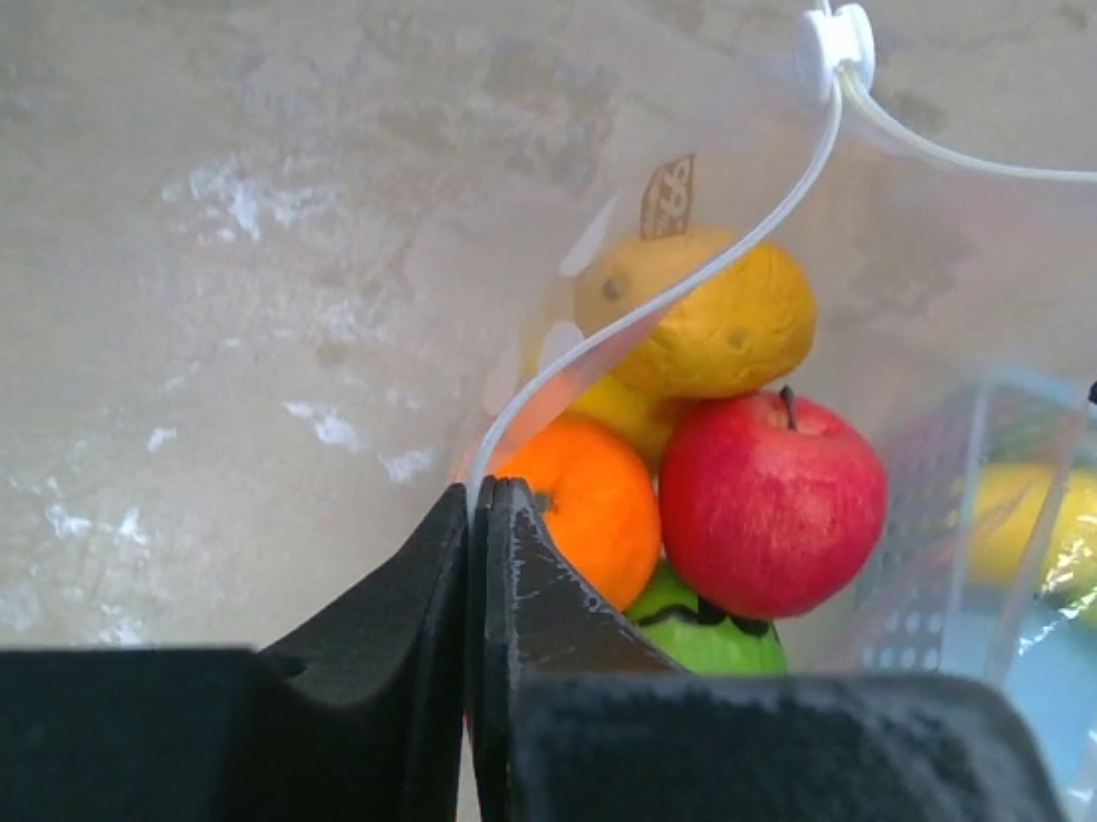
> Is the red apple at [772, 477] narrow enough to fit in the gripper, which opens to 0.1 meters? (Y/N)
Y
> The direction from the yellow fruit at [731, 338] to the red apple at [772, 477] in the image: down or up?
Down
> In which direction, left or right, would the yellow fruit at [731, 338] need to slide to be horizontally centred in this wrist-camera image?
Left
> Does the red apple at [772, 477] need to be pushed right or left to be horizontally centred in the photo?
Left
